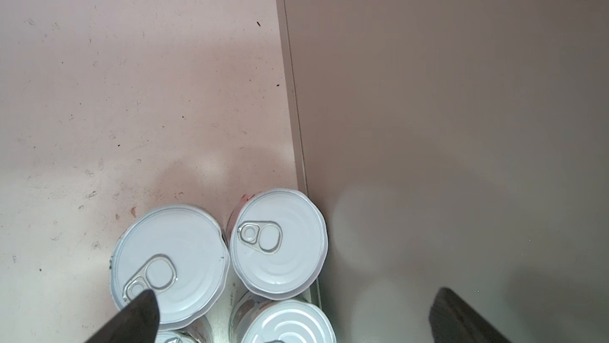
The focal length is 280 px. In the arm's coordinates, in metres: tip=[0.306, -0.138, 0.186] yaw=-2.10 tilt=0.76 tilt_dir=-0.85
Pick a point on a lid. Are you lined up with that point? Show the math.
Lid: at (171, 257)
Spot straight below the gripper: (244, 264)
Offset right in the picture ≈ -0.049 m
Offset up in the picture ≈ 0.006 m
Picture right, in the arm's axes = (cos(yaw), sin(yaw)) = (cos(-2.10), sin(-2.10)) = (-0.505, -0.863)
Picture up, in the arm's axes = (-sin(yaw), cos(yaw)) = (0.863, -0.505)
Move = offset right × picture right + offset up × picture up = -0.049 × (-0.505, -0.863) + 0.006 × (0.863, -0.505) = (0.030, 0.039) m
Target = tip + move = (0.306, -0.138) + (0.030, 0.039) = (0.336, -0.099) m
Length of the move = √(0.030² + 0.039²) = 0.049 m
Lined up (within 0.02 m)? 0.049 ≥ 0.02, so no
